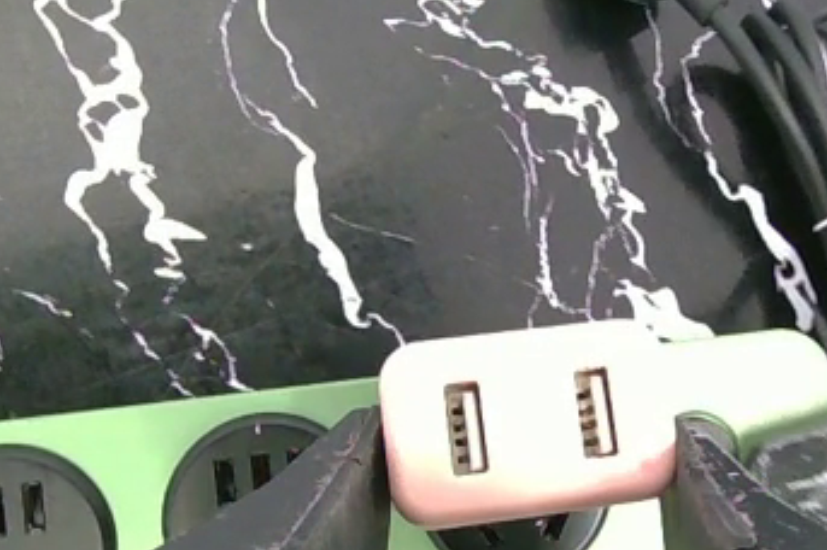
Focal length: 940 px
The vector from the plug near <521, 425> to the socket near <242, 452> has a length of 0.07 metres.
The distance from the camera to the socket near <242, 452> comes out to 0.17 metres.
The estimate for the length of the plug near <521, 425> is 0.04 metres.
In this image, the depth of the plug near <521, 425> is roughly 0.13 metres.
